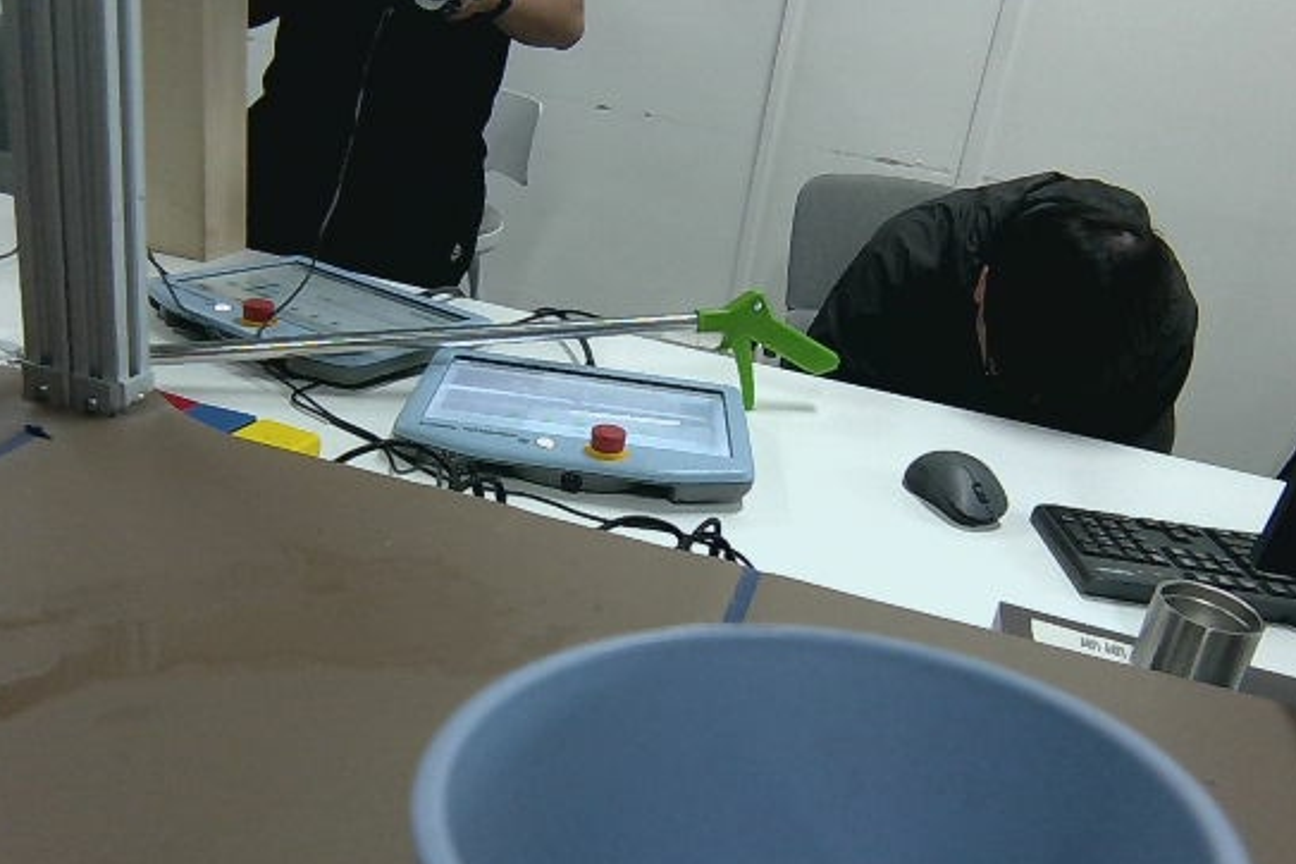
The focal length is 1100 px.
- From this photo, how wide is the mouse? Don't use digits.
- nine centimetres
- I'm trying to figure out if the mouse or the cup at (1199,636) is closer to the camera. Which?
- the cup
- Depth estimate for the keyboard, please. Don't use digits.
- ninety centimetres
